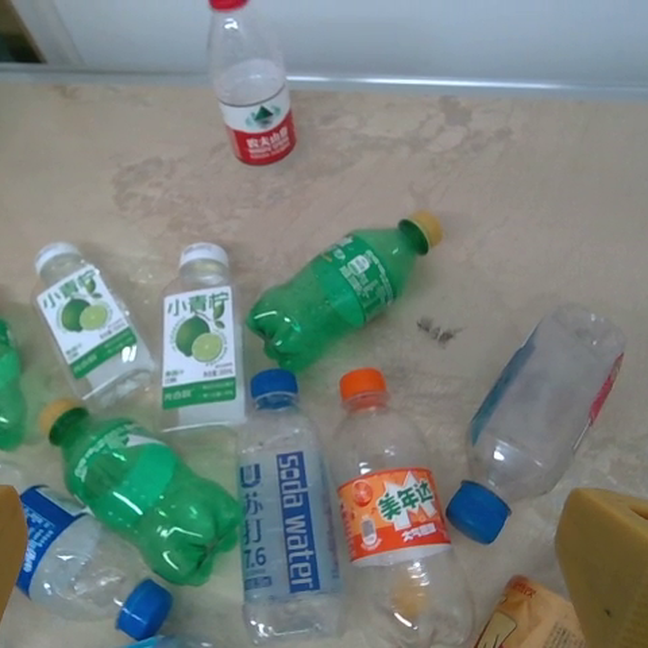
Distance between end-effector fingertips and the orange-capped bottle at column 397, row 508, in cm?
21 centimeters.

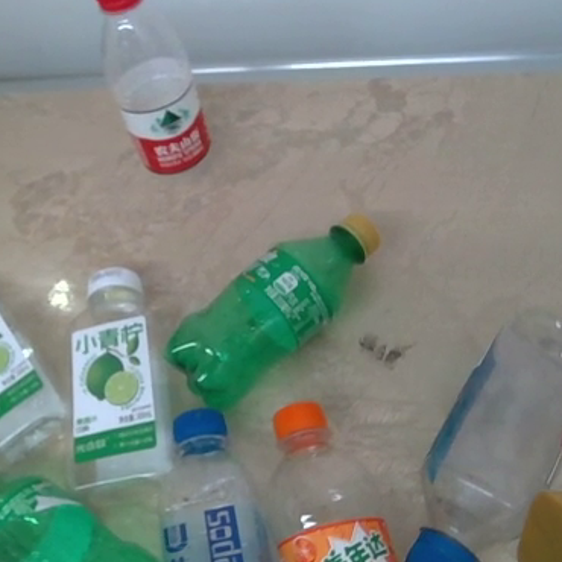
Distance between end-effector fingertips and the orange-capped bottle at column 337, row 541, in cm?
21 centimeters.

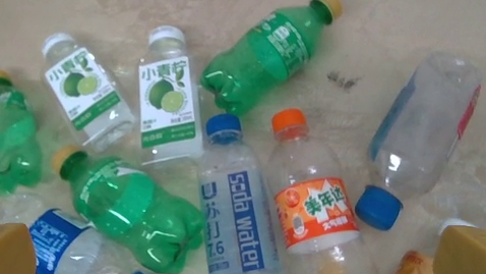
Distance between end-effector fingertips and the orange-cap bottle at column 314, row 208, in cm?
21 centimeters.

